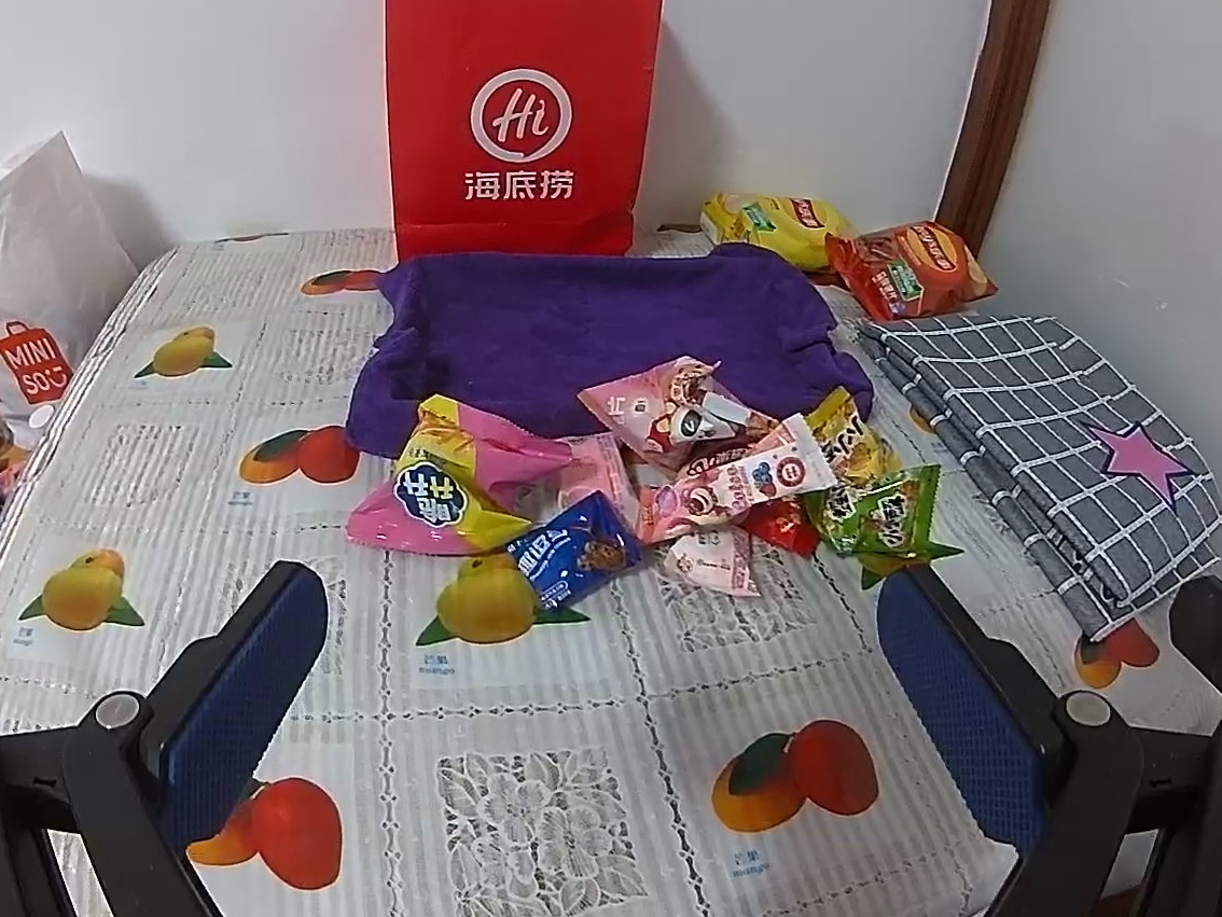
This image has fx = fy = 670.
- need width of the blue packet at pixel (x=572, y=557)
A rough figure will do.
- The blue packet at pixel (x=572, y=557) measures 6 centimeters across.
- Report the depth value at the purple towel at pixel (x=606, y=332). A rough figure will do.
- In camera coordinates, the purple towel at pixel (x=606, y=332) has a depth of 54 centimeters.
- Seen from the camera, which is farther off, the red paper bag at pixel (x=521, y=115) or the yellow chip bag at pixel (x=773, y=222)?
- As for the red paper bag at pixel (x=521, y=115) and the yellow chip bag at pixel (x=773, y=222), the farther away is the yellow chip bag.
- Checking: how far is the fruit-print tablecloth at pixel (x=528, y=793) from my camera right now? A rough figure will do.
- The camera sees the fruit-print tablecloth at pixel (x=528, y=793) at a depth of 24 centimeters.
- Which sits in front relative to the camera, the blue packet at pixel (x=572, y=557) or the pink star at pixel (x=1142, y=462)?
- Comparing the blue packet at pixel (x=572, y=557) with the pink star at pixel (x=1142, y=462), the nearer to the camera is the blue packet.
